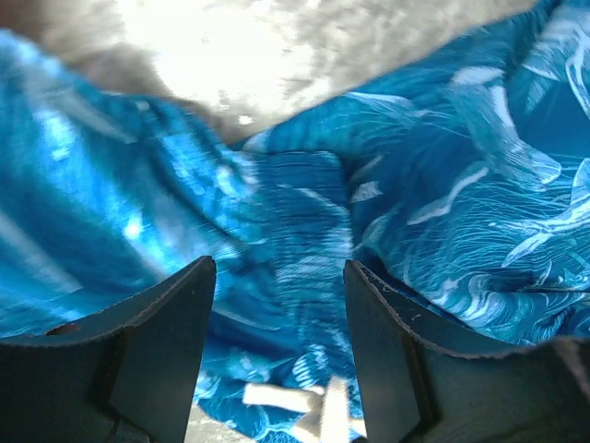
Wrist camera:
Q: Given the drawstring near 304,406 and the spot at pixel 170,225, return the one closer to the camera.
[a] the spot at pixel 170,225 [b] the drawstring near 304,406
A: [a]
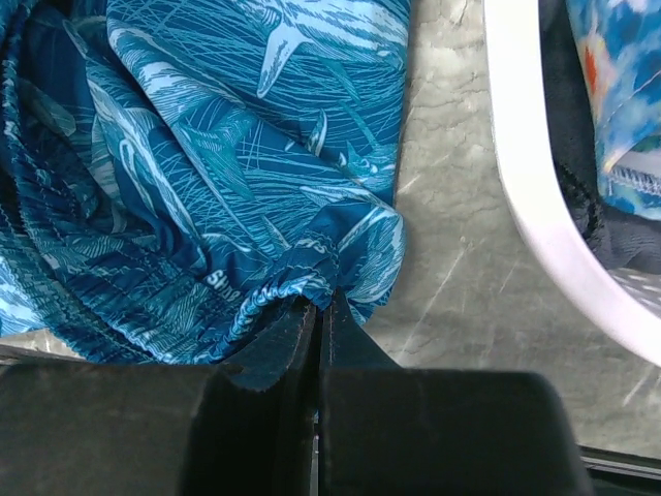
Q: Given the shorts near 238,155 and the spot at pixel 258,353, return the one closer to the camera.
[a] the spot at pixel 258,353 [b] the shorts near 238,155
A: [a]
